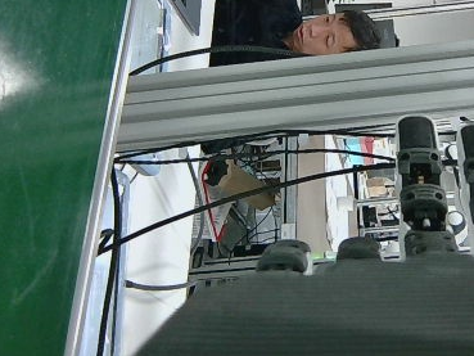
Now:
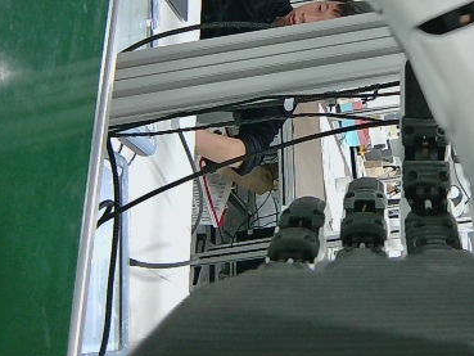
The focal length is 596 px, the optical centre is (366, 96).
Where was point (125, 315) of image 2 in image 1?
[117, 341]
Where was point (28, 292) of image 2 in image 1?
[14, 355]
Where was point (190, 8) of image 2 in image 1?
[202, 22]
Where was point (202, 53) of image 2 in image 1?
[213, 81]
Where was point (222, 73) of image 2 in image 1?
[234, 103]
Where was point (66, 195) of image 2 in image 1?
[62, 243]
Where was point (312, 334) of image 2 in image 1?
on the gripper
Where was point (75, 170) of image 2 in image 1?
[73, 214]
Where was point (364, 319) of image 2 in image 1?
on the gripper
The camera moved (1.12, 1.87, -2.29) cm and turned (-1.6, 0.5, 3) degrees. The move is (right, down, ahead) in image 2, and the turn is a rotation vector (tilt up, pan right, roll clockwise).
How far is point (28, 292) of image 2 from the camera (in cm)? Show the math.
Same point in image 1: (14, 355)
Lens distortion: small
Without the rotation = (14, 355) rotated by (1.6, -0.5, -3) degrees = (25, 355)
Disparity in y = 355 − 292 = 63 px
Pixels from centre = 355 − 96 = 259 px
Depth = (focal length × move down − pixels from centre × move ahead) ÷ disparity = (596 × 1.87 − 259 × (-2.29)) ÷ 63 = (1114.52 − (-593.11)) ÷ 63 = 1707.63 ÷ 63 = 27.1 cm
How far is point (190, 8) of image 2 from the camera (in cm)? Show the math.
Same point in image 1: (202, 22)
Lens distortion: small
Without the rotation = (202, 22) rotated by (1.6, -0.5, -3) degrees = (192, 14)
Disparity in y = 14 − 8 = 6 px, too small to triangulate
Estimated depth ≈ 138.8 cm
